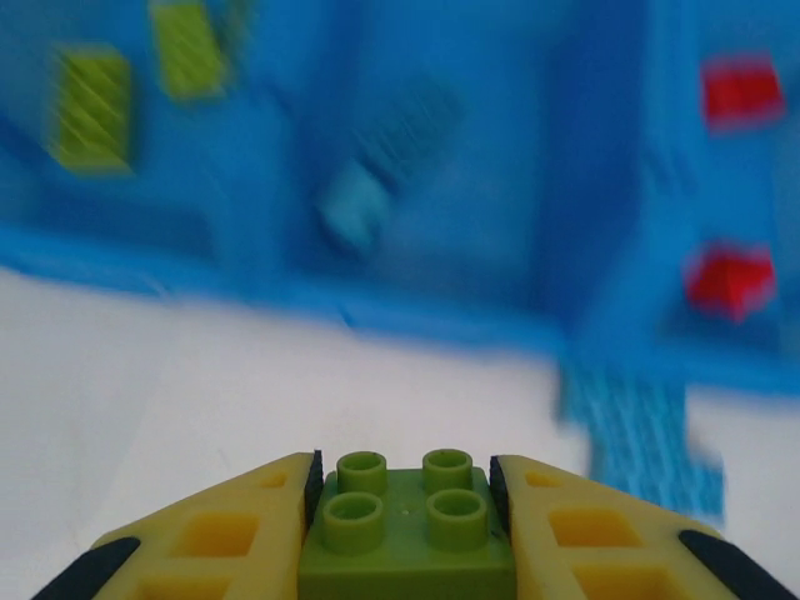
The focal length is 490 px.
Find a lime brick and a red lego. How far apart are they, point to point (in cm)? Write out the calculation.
Lime brick: pixel (93, 125), depth ~ 25.9 cm
Red lego: pixel (731, 284), depth ~ 26.5 cm
Offset in the image plane ~ 35.4 cm
Depth offset = 26.5 - 25.9 = 0.6 cm
Straight-line distance = sqrt(offset in the image plane**2 + depth offset**2) = sqrt(35.4**2 + 0.6**2) = 35.4 cm
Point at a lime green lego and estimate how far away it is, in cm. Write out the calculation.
Pixel: (415, 534)
Edge pixels: (313, 525), (500, 525)
Size in the image = 500 - 313 = 187 px
Physical size ~ 2.6 cm
Depth = focal length * physical size / size in the image = 490 * 2.6 / 187 = 6.8 cm
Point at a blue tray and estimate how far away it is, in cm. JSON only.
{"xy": [559, 218], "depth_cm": 24.5}
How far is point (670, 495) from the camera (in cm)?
24.4
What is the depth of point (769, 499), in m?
0.27
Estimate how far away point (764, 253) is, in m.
0.30
